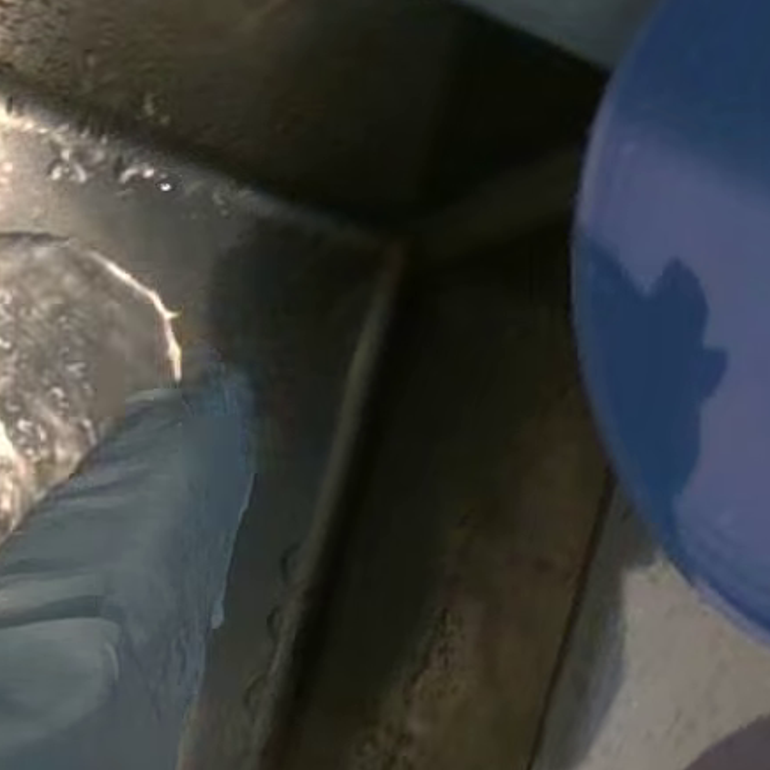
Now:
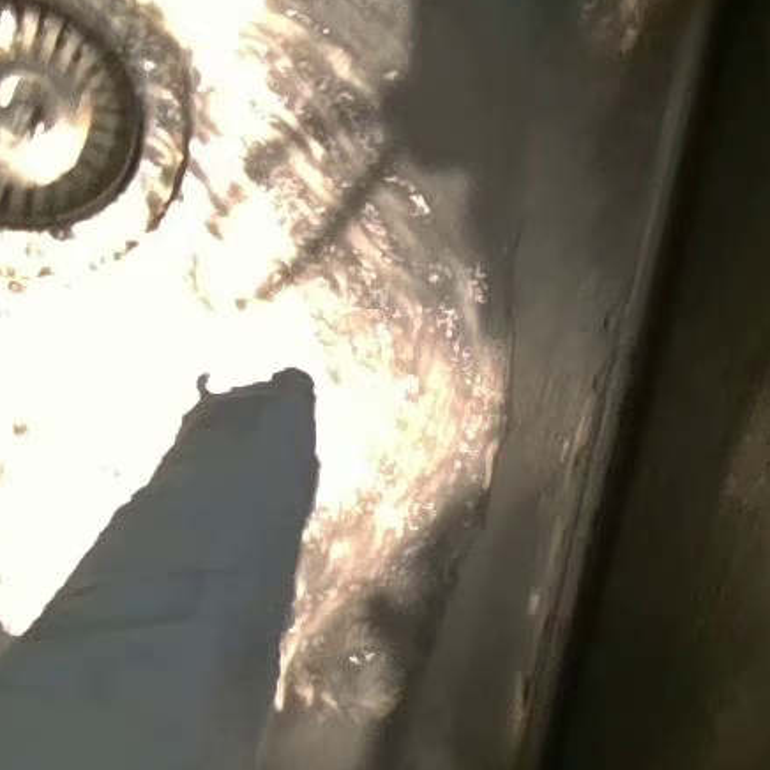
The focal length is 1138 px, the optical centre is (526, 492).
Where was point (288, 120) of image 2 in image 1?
out of view
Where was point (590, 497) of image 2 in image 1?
[260, 736]
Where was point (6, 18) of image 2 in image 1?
out of view
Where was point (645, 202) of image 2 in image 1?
[327, 453]
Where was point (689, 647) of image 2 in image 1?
out of view
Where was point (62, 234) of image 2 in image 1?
out of view
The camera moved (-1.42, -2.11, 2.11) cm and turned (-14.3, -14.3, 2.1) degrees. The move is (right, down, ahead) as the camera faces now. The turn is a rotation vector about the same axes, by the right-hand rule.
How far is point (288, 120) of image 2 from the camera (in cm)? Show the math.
In image 1: out of view, so can't triangulate
Depth ≈ 42.1 cm
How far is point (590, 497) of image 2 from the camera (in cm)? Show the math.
In image 1: (260, 736)
Lens distortion: small
With the camera's turn undone = (260, 736) rotated by (14.3, 14.3, -2.1) degrees = (556, 449)
Disparity in y = 449 - 497 = -48 px
Pixels from centre = 449 - 492 = -43 px
Depth = (focal length × move down - pixels from centre × move ahead) / disparity = (1138 × (-2.11) - (-43) × 2.11) / (-48) = (-2401.18 - (-90.73)) / (-48) = -2310.45 / (-48) = 48.1 cm
